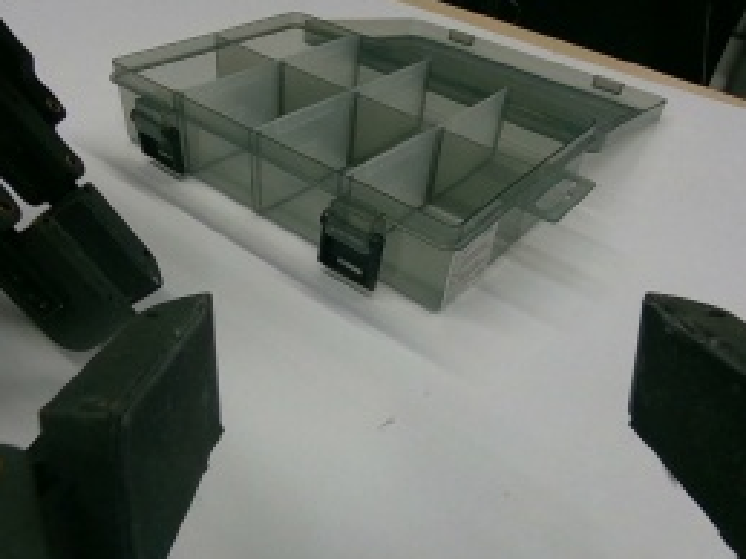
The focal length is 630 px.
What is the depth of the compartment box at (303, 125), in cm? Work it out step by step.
Physical span: about 21.2 cm
Opposite edges: (115, 66), (568, 208)
Apparent span = sqrt((568 - 115)^2 + (208 - 66)^2) = 475 px
Distance = focal length * physical span / apparent span = 630 * 21.2 / 475 = 28.1 cm
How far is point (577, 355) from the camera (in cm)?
23.1
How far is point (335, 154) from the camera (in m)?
0.298
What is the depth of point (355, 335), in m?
0.227
